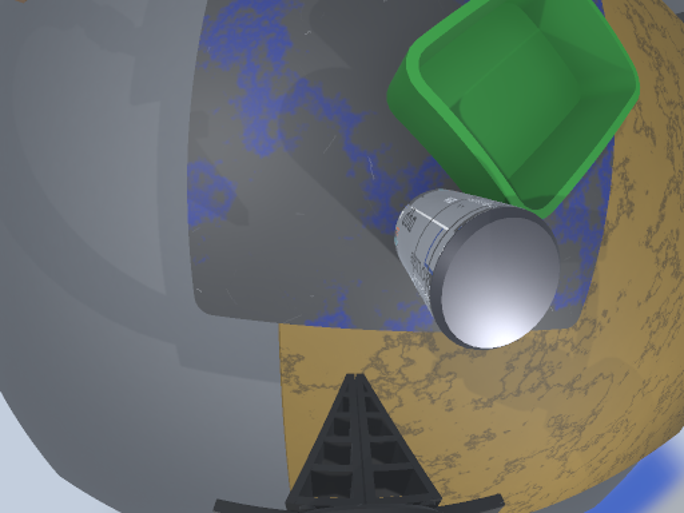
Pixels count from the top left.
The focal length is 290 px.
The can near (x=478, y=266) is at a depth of 4.6in.
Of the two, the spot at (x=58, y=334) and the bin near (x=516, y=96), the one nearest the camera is the bin near (x=516, y=96).
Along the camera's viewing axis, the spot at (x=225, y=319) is 44.2in out.
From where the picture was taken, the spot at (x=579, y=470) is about 14.6in away.
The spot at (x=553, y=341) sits 10.2in from the camera.
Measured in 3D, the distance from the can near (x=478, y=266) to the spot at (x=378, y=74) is 6.4in.
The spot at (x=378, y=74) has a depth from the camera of 7.5in.
